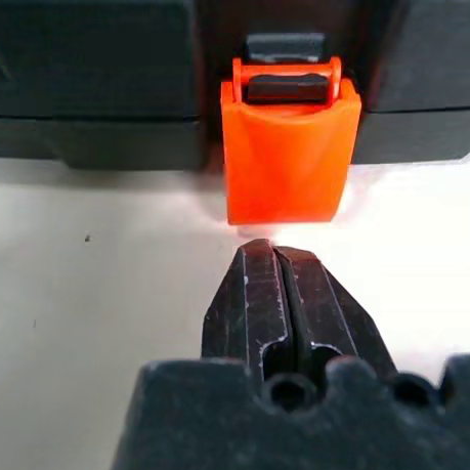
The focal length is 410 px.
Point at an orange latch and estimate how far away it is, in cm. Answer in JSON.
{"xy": [286, 151], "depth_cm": 8.3}
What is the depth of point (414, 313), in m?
0.097
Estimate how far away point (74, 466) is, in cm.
8.3
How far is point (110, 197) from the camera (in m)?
0.110
